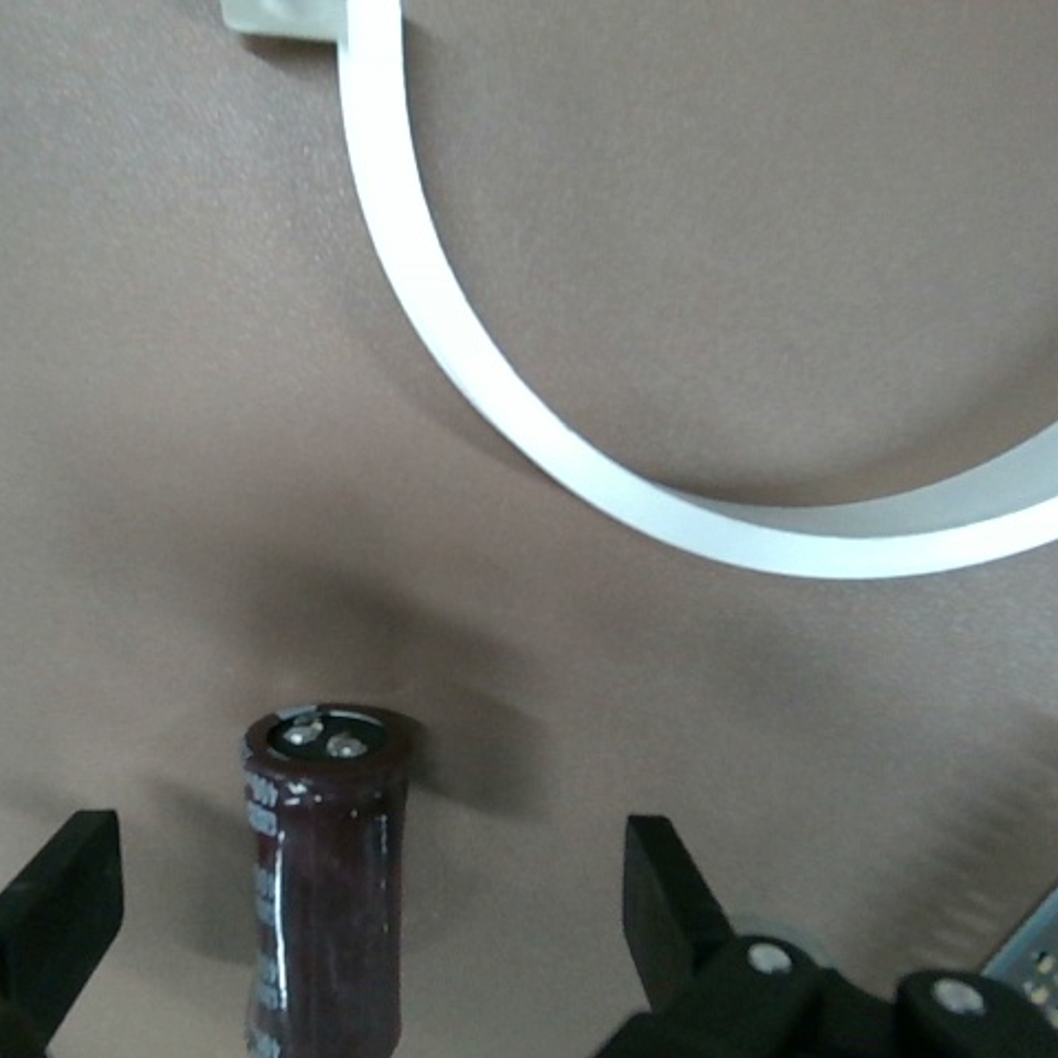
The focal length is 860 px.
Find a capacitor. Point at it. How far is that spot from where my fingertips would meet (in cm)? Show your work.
Where the fingertips would meet: at (372, 861), depth ≈ 16.4 cm
Capacitor: at (327, 884), depth ≈ 14.3 cm
Forward = object depth - fingertip depth = 14.3 - 16.4 = -2.1 cm
Right of the fingertips ≈ -0.6 cm
Down from the fingertips ≈ -0.4 cm
Straight-line distance = √(forward² + right² + down²) = √((-2.1)² + (-0.6)² + (-0.4)²) = 2.2 cm
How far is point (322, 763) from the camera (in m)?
0.144
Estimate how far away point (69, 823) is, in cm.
14.3
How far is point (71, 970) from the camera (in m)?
0.131
